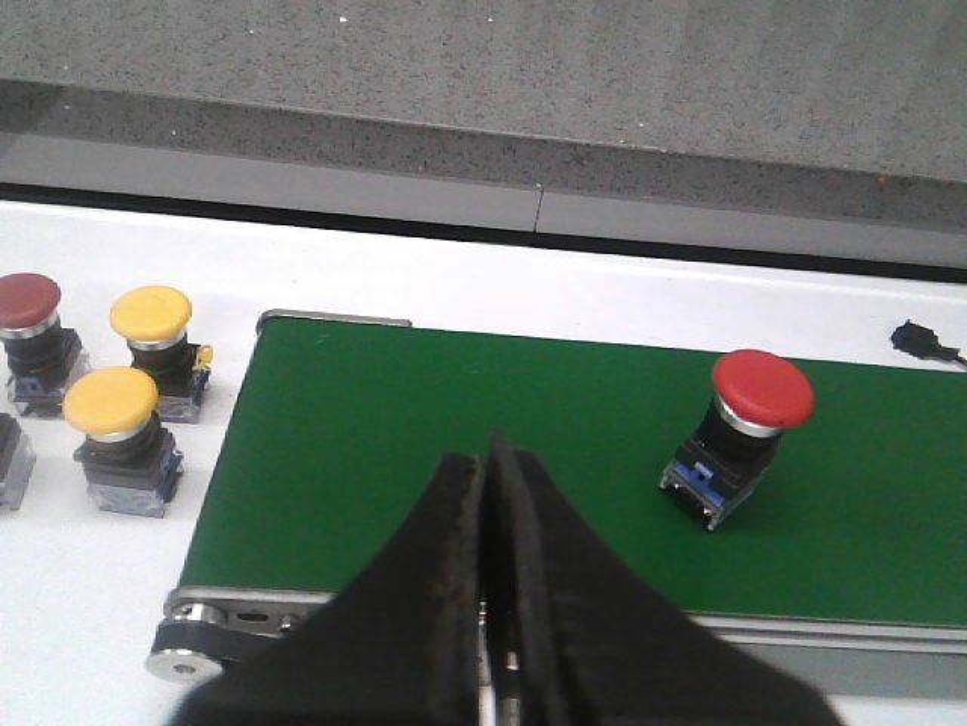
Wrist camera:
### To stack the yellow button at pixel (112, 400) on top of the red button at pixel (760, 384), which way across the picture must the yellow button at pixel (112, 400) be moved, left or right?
right

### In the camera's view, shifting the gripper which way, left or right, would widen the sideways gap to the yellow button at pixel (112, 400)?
right

